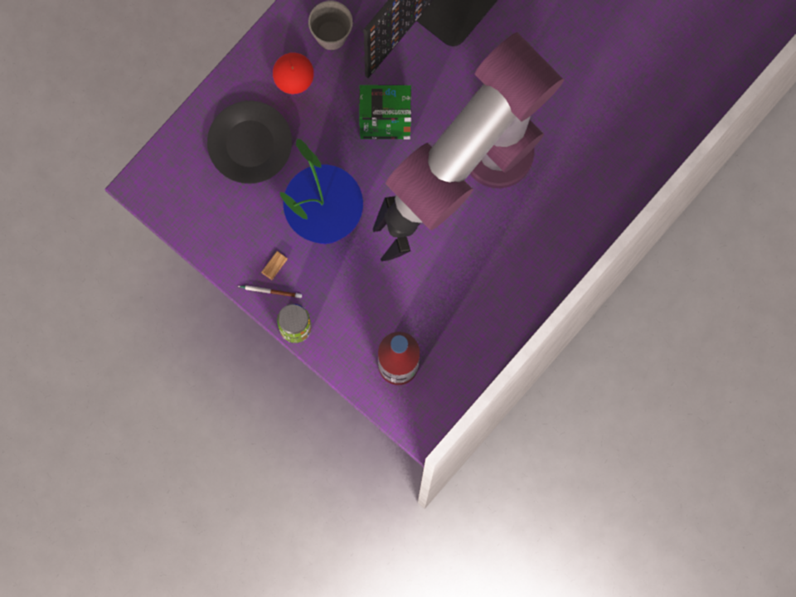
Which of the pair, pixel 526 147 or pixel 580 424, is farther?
pixel 580 424

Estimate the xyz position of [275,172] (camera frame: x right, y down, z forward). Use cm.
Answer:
(-23.4, -24.2, 484.0)

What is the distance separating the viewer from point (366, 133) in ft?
15.798

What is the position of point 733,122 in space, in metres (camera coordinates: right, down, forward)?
(0.606, -0.319, 4.581)

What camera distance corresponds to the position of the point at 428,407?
4789 mm

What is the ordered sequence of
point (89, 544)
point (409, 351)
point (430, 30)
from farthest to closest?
1. point (89, 544)
2. point (430, 30)
3. point (409, 351)

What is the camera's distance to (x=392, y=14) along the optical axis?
4.539 m

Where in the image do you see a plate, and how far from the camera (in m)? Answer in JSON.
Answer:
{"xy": [249, 142], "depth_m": 4.862}

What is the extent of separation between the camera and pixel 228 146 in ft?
15.948

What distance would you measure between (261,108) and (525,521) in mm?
1205

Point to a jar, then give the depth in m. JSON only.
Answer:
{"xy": [294, 323], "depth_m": 4.695}

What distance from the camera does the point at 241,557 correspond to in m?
5.505

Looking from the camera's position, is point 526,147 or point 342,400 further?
point 342,400

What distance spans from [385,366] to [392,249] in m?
0.220

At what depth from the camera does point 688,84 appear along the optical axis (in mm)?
4889

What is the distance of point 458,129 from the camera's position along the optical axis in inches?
169.61

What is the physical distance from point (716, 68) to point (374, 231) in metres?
0.779

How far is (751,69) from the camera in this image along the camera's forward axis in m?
4.895

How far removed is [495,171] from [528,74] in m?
0.596
